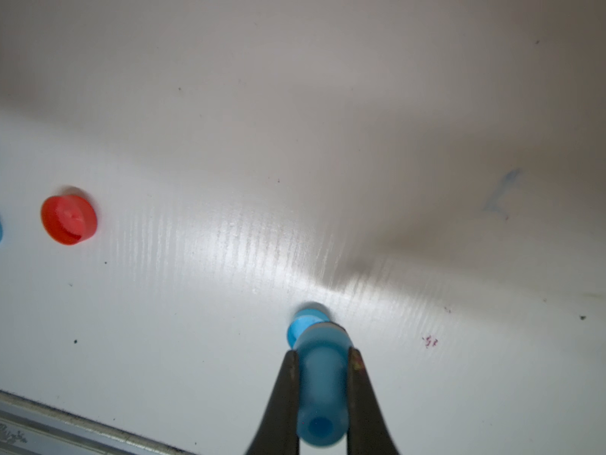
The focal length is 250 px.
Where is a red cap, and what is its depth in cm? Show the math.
Position in the image: (67, 212)
Edges: (42, 222), (96, 217)
Apparent size = sqrt((96 - 42)^2 + (222 - 217)^2) = 54 px
Physical size: about 3.0 cm
Depth = focal length * physical size / apparent size = 250 * 3.0 / 54 = 13.9 cm
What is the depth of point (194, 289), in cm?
15.1
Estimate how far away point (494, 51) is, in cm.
11.5
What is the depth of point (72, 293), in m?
0.158
